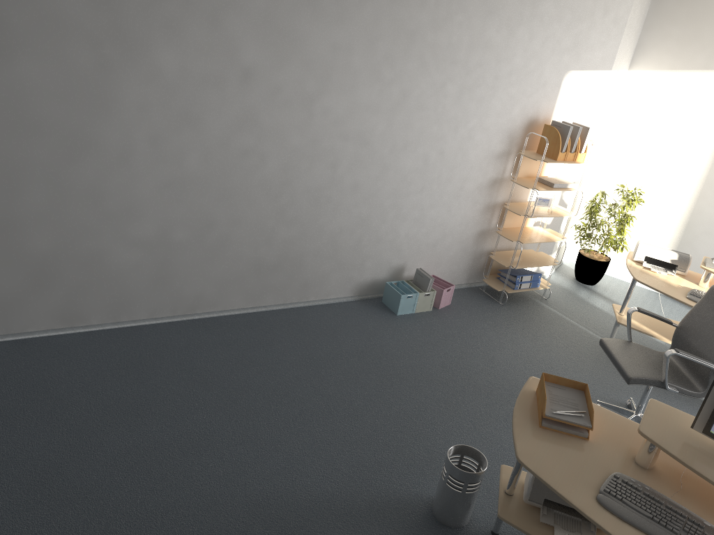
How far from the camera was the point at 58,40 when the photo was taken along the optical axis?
3428 millimetres

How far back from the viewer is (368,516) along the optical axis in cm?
316

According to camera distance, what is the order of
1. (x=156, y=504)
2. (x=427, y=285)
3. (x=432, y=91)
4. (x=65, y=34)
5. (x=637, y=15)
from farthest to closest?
(x=637, y=15) > (x=427, y=285) > (x=432, y=91) > (x=65, y=34) > (x=156, y=504)

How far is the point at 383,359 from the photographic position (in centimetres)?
455

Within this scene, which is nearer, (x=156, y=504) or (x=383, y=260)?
(x=156, y=504)

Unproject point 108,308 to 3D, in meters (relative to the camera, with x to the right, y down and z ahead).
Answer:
(-1.72, 0.29, 4.27)

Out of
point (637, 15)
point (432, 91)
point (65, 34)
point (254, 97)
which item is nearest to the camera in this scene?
point (65, 34)

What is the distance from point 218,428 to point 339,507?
87 centimetres

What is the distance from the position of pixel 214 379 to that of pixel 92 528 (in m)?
1.29

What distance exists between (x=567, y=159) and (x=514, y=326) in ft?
5.00

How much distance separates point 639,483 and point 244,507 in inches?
72.3

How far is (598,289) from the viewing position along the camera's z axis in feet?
21.4

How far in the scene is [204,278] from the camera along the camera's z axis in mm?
4543

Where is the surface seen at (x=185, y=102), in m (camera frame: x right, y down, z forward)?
(-1.09, -1.05, 3.91)

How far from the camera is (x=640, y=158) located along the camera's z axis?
21.3 ft

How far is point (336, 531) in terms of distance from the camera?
304 cm

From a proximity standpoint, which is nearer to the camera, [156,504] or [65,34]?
[156,504]

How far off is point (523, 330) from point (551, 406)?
8.21 ft

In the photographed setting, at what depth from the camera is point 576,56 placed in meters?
5.40

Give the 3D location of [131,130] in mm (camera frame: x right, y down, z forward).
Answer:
(-1397, -849, 3830)

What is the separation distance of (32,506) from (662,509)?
276 cm

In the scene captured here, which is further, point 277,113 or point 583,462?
point 277,113

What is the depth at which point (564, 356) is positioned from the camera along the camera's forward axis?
199 inches
